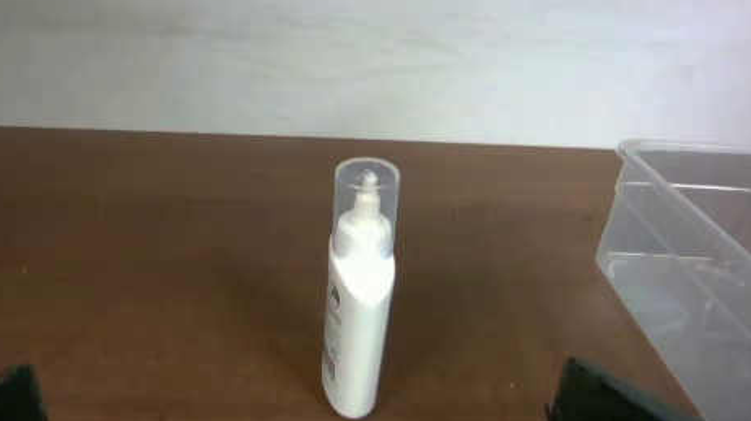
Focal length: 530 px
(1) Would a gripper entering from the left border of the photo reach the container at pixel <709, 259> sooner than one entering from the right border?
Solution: no
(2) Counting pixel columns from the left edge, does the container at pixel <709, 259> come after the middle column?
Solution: yes
